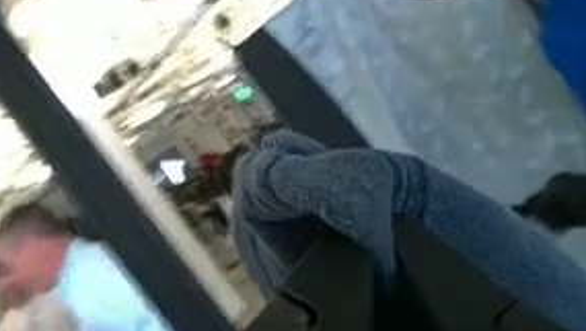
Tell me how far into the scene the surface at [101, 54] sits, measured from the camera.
4.60 m.
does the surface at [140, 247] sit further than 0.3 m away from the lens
Yes.
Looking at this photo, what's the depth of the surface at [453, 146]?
Looks like 2.34 m.
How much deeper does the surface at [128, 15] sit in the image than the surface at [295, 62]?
Depth difference is 2.26 m.
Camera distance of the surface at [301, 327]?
The camera is 0.07 m from the surface at [301, 327].
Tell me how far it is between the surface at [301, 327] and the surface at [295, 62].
2.29 m
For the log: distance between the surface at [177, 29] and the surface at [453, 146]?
Approximately 2.92 m.
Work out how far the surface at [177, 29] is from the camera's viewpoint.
Close to 4.74 m.
